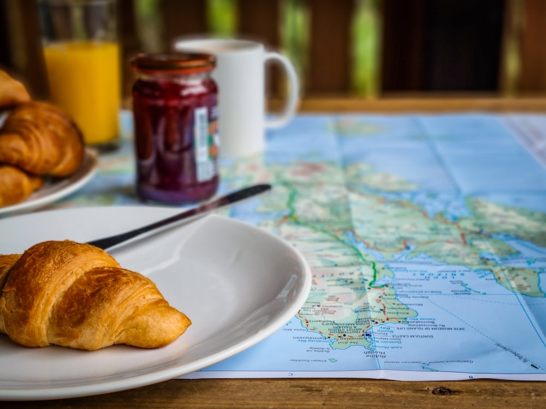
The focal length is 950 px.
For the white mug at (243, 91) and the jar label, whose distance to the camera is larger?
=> the white mug
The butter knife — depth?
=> approximately 65.1 cm
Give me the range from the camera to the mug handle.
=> approximately 87.5 cm
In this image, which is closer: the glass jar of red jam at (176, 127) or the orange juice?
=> the glass jar of red jam
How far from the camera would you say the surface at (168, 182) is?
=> approximately 71.0 cm
